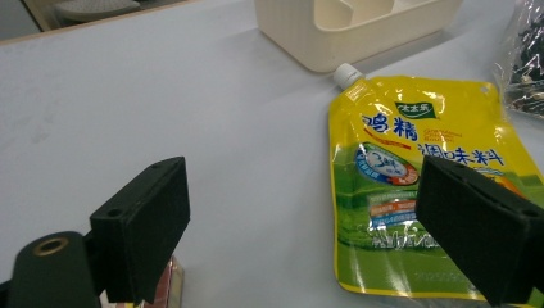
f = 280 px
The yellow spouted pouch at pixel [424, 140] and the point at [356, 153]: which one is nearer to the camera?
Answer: The point at [356, 153].
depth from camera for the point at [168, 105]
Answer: Around 24.5 centimeters.
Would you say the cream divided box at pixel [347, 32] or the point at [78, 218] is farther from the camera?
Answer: The cream divided box at pixel [347, 32].
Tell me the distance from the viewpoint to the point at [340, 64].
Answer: Around 26.8 centimeters.
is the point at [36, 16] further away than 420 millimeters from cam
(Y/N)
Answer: Y.
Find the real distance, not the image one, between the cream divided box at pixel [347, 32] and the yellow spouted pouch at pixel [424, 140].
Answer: Around 11.0 centimeters.
